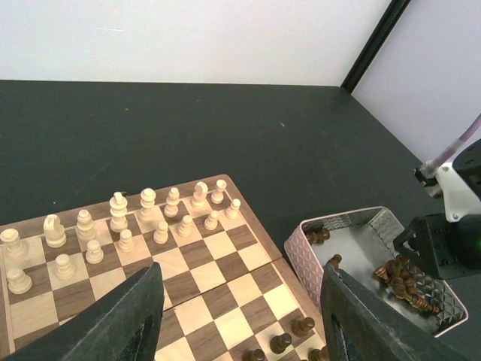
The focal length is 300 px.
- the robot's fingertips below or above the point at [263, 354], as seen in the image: above
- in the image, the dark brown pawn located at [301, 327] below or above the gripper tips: below
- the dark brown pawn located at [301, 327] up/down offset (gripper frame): down: 183 mm
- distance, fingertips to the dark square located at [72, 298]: 236 mm
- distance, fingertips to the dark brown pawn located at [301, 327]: 231 mm
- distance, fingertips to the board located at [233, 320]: 221 mm
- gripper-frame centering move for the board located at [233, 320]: left: 11 mm, down: 177 mm
